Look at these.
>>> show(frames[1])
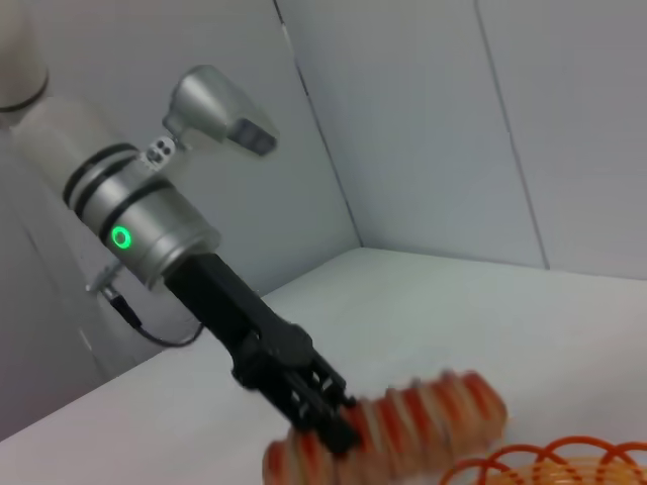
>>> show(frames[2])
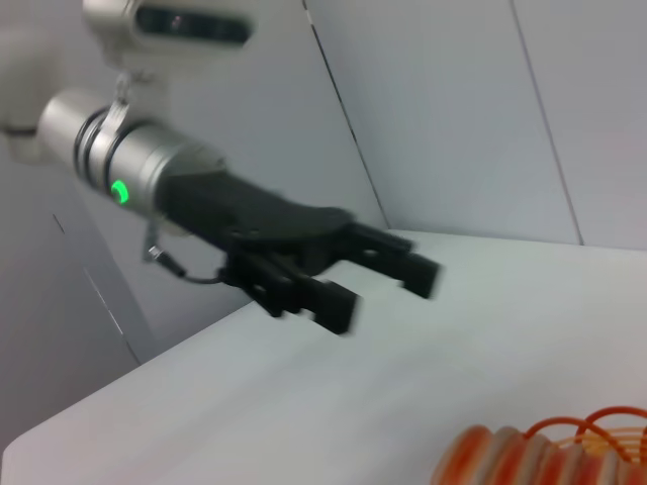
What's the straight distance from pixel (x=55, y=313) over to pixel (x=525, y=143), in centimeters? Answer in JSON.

{"estimate_cm": 94.6}

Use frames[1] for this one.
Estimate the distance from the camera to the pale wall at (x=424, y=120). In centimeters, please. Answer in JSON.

{"estimate_cm": 71.6}

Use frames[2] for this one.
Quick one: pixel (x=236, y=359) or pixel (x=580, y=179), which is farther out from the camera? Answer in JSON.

{"estimate": "pixel (x=236, y=359)"}

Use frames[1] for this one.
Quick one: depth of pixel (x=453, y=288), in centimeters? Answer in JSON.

{"estimate_cm": 68.9}

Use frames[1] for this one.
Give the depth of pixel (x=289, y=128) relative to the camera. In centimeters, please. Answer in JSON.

{"estimate_cm": 96.5}

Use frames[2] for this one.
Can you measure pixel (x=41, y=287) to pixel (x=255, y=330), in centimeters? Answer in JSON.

{"estimate_cm": 59.0}

